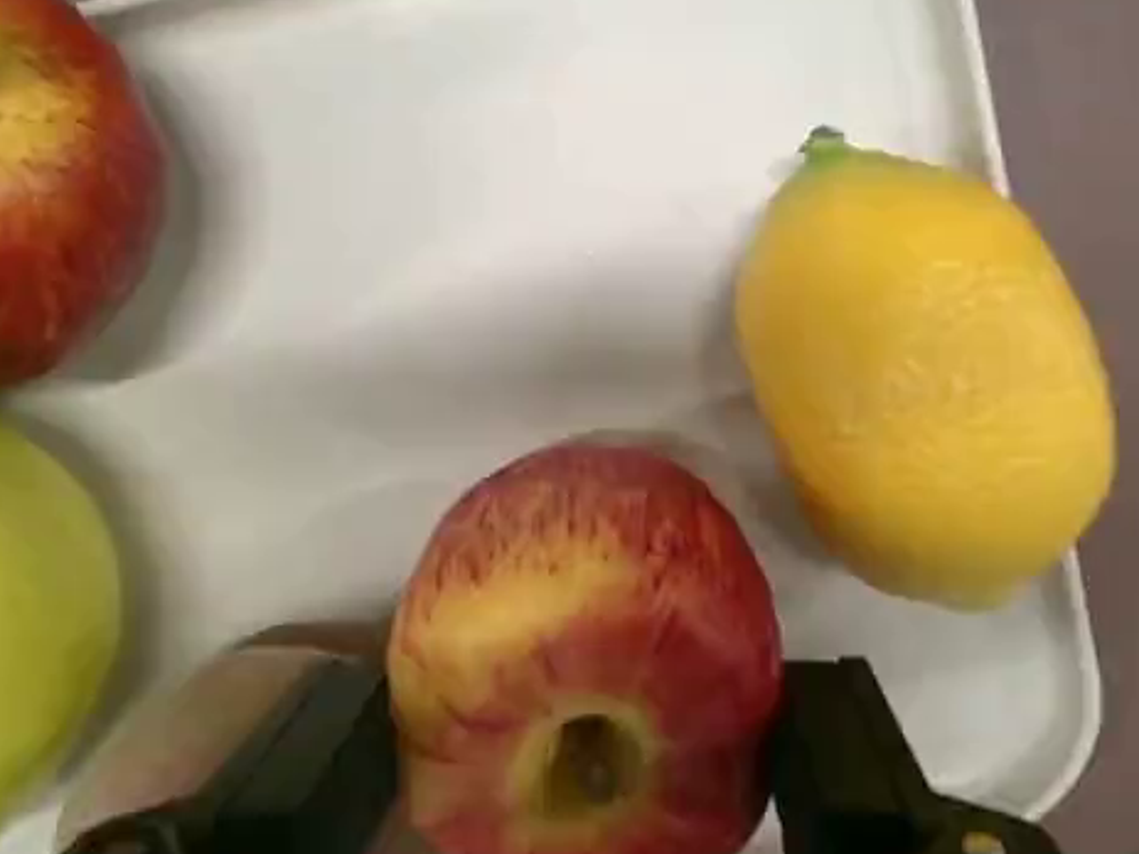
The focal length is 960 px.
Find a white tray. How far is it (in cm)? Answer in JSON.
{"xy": [485, 139], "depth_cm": 20.7}
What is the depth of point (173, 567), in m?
0.219
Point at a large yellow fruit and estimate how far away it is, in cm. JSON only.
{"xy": [918, 343], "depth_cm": 15.1}
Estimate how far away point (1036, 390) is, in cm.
15.2
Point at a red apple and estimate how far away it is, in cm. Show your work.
Position in the image: (584, 655)
Edges: (392, 678), (778, 678)
Apparent span = 778 - 392 = 386 px
Real span ≈ 5.3 cm
Depth = focal length · real span / apparent span = 960 · 5.3 / 386 = 13.2 cm
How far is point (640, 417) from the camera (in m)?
0.214
